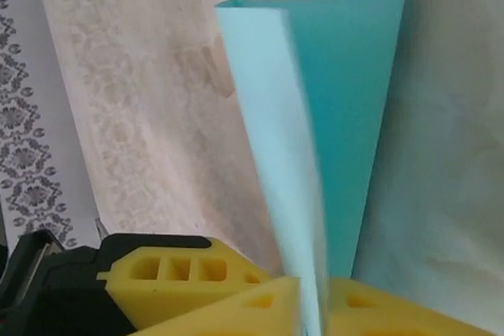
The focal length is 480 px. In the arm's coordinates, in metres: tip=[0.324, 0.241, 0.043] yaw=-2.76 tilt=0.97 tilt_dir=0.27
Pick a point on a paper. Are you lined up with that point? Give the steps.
Paper: at (358, 100)
Going straight down, the gripper lands at: (430, 241)
Error right in the image ~ -0.022 m
Error up in the image ~ 0.029 m
Image right, in the arm's axes = (cos(yaw), sin(yaw)) = (cos(-2.76), sin(-2.76)) = (-0.928, -0.372)
Image up, in the arm's axes = (-sin(yaw), cos(yaw)) = (0.372, -0.928)
Move = error right * image right + error up * image up = -0.022 * (-0.928, -0.372) + 0.029 * (0.372, -0.928) = (0.031, -0.019) m
Goal = tip + move = (0.324, 0.241) + (0.031, -0.019) = (0.355, 0.222) m
Length of the move = sqrt(0.031**2 + (-0.019)**2) = 0.036 m
Lined up (within 0.02 m)? 0.036 >= 0.02, so no
